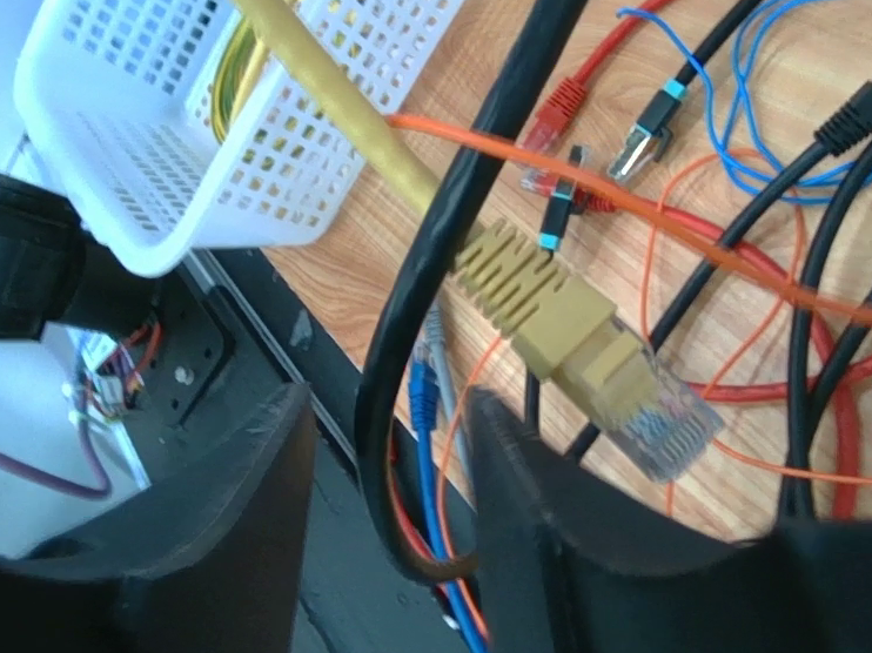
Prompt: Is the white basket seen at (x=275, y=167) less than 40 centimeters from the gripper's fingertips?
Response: yes

